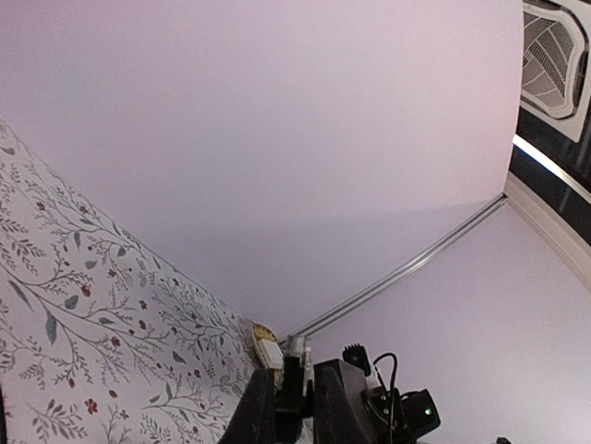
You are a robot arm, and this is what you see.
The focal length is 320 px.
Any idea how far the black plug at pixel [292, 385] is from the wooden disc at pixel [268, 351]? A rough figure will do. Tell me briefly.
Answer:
Close to 28 inches.
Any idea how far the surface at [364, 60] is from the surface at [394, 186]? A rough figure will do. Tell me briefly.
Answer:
Close to 13 inches.
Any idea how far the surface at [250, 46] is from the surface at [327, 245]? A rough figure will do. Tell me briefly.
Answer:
Close to 20 inches.
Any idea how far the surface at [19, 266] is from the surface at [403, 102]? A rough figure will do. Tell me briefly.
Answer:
Close to 26 inches.
